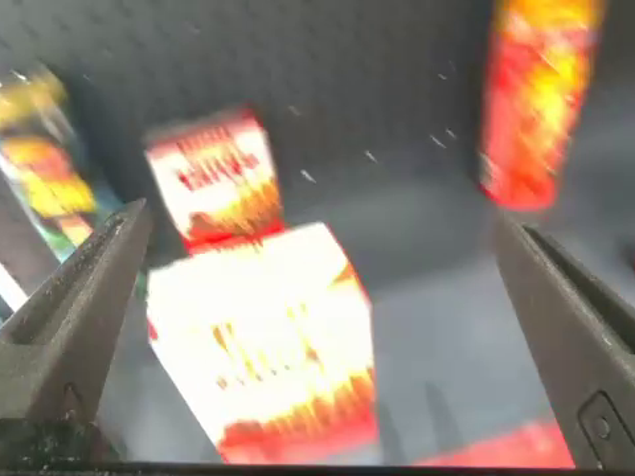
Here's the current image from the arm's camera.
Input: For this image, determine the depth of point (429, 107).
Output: 47.0 centimetres
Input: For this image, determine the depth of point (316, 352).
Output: 21.0 centimetres
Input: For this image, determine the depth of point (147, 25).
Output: 34.6 centimetres
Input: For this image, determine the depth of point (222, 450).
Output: 23.8 centimetres
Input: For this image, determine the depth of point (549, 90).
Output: 39.5 centimetres
